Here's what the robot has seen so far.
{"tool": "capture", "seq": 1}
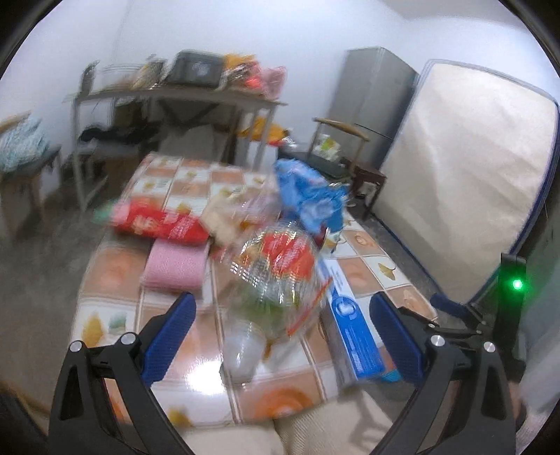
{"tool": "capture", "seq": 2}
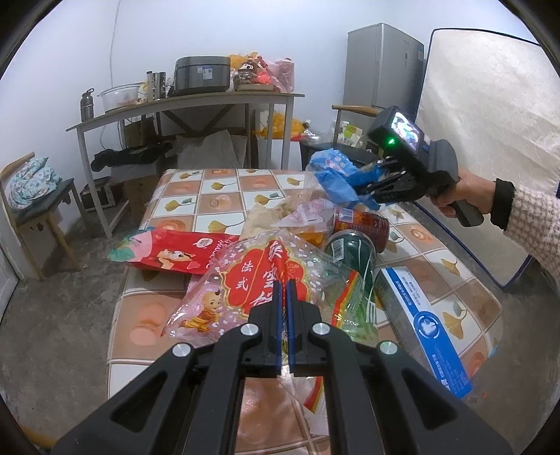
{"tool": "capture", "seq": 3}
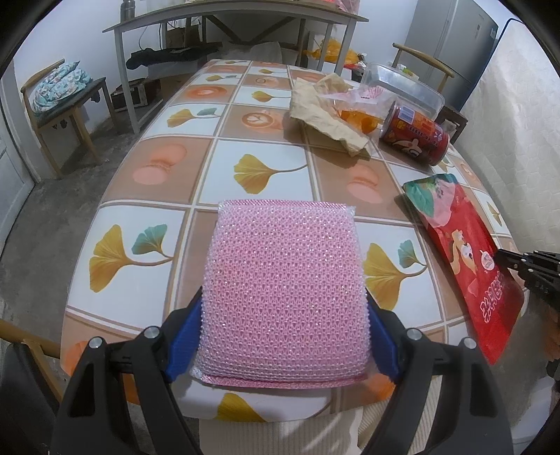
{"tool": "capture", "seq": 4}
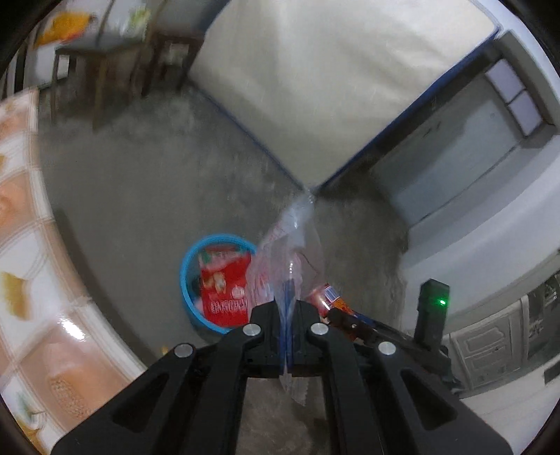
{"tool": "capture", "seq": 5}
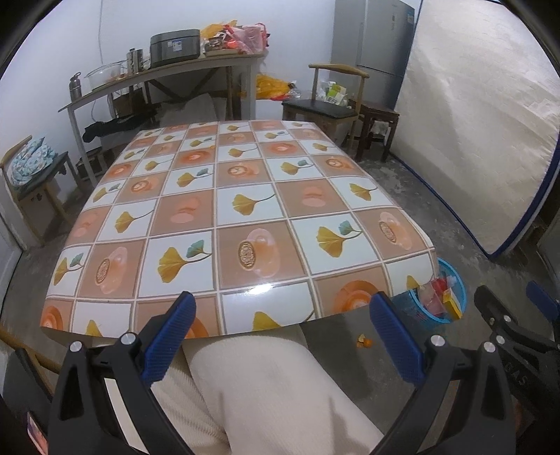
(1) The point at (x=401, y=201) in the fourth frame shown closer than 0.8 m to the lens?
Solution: No.
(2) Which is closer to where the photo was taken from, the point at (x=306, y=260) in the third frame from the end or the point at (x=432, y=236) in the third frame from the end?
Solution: The point at (x=306, y=260) in the third frame from the end.
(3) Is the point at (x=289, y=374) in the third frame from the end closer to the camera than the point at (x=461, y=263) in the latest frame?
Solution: Yes.
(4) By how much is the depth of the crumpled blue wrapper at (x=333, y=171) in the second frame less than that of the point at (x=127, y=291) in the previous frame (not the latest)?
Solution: 0.176 m.
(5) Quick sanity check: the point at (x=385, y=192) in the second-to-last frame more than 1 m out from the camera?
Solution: Yes.
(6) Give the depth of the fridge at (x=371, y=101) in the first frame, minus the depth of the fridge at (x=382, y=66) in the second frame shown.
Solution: 0.277 m.
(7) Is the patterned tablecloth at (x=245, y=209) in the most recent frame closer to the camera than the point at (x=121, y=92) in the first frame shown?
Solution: Yes.
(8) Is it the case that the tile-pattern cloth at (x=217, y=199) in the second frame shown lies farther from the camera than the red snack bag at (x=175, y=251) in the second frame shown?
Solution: Yes.
